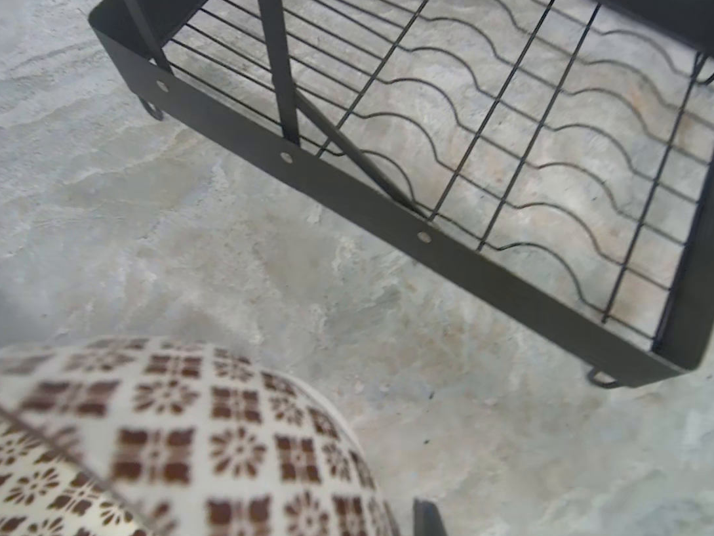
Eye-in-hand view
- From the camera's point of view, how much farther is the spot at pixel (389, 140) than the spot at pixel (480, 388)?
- Approx. 5.9 centimeters.
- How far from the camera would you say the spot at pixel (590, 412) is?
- Approx. 27.2 centimeters.
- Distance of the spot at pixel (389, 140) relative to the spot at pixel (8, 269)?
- Approx. 27.2 centimeters.
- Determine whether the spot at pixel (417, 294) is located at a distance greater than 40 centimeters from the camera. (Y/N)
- N.
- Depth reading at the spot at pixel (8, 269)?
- Approx. 31.1 centimeters.
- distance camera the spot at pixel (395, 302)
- Approx. 29.9 centimeters.
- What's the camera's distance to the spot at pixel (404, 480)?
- Approx. 26.1 centimeters.
